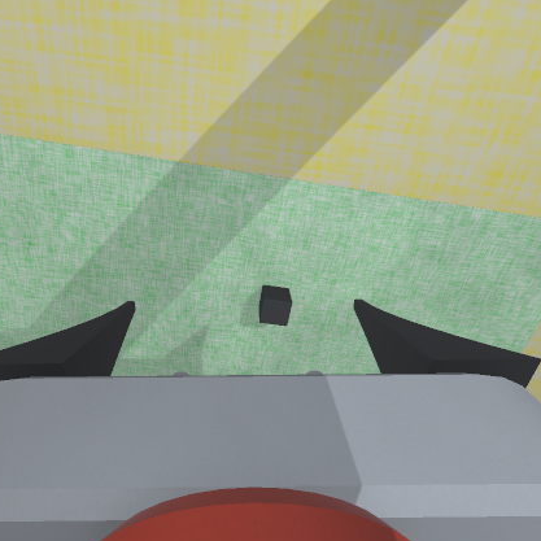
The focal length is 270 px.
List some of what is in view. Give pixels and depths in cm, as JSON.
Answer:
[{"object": "block", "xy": [275, 305], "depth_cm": 23.3}]

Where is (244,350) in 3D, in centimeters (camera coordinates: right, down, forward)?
(-3.0, 8.1, 28.4)

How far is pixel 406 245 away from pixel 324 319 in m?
0.099

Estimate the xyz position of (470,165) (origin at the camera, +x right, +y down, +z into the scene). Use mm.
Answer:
(153, -83, 218)

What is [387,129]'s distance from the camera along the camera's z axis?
0.200m

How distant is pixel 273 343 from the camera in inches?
11.11

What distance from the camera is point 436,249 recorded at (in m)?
0.248

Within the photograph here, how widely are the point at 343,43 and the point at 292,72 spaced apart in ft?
0.123

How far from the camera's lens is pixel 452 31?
176 mm

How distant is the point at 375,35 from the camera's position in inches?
6.77

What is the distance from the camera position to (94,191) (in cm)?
20.0

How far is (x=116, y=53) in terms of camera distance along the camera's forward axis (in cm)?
16.0

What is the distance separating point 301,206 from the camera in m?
0.221

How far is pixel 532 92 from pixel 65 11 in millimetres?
332
